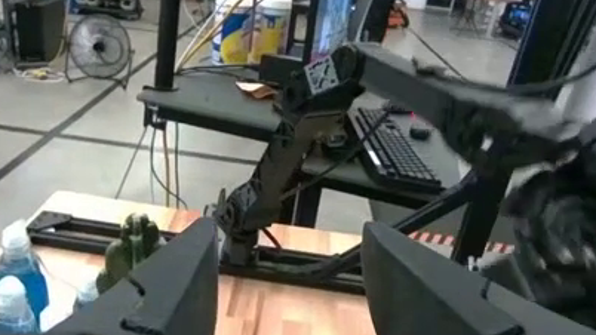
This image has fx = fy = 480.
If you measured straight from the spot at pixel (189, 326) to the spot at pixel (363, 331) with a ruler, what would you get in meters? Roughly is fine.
0.7
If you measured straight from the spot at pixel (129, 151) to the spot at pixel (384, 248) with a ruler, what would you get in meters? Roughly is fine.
3.1
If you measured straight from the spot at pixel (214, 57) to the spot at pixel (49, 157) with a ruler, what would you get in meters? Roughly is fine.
1.8
